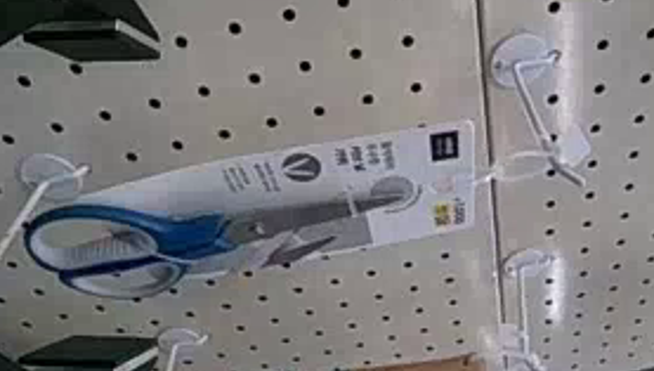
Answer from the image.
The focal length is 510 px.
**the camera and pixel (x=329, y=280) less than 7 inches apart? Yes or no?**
No.

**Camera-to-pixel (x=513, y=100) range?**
12 inches.

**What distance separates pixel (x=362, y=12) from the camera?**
11 inches.

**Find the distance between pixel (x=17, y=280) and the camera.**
15 inches.

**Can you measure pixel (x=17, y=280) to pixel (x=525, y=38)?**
15 inches.

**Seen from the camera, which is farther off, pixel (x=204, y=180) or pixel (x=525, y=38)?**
Pixel (x=525, y=38).

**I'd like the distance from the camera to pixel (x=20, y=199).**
13 inches.

